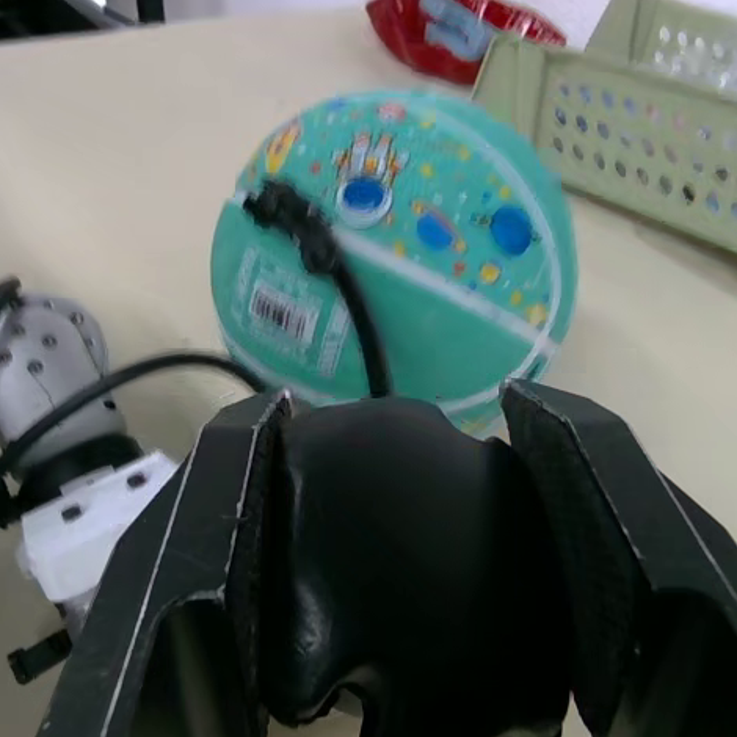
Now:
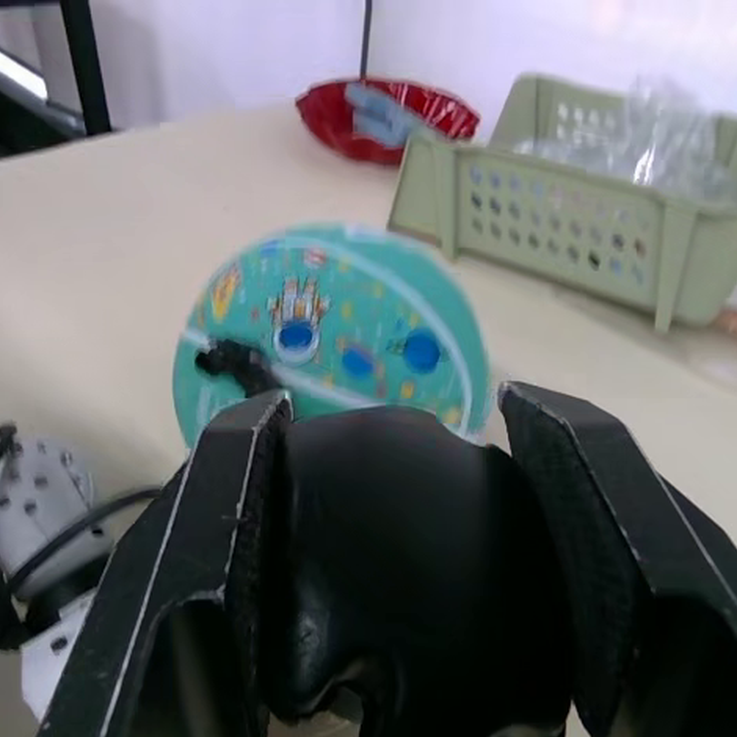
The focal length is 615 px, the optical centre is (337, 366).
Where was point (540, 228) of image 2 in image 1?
[630, 154]
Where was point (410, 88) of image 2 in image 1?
[490, 3]
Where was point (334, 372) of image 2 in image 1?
[407, 239]
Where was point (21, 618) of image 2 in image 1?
[16, 487]
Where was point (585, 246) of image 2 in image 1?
[680, 178]
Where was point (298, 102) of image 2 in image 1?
[369, 6]
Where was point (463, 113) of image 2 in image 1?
[548, 33]
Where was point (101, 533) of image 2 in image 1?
[113, 407]
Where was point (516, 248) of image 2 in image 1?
[599, 176]
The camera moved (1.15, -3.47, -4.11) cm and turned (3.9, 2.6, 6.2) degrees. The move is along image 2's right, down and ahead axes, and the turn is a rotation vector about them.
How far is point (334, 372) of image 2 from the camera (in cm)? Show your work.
In image 1: (407, 239)
Lens distortion: small
Corrected for the turn = (407, 239) rotated by (-3.9, -2.6, -6.2) degrees = (367, 277)
Parallax in y = 277 - 372 = -95 px
Pixels from centre = 277 - 366 = -89 px
Depth = (focal length × move down - pixels from centre × move ahead) / parallax = (615 × (-3.47) - (-89) × (-4.11)) / (-95) = (-2134.05 - 365.79) / (-95) = -2499.84 / (-95) = 26.3 cm
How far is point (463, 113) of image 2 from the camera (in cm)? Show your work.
In image 1: (548, 33)
Lens distortion: small
Corrected for the turn = (548, 33) rotated by (-3.9, -2.6, -6.2) degrees = (478, 71)
Parallax in y = 71 - 113 = -42 px
Pixels from centre = 71 - 366 = -295 px
Depth = (focal length × move down - pixels from centre × move ahead) / parallax = (615 × (-3.47) - (-295) × (-4.11)) / (-42) = (-2134.05 - 1212.45) / (-42) = -3346.5 / (-42) = 79.7 cm
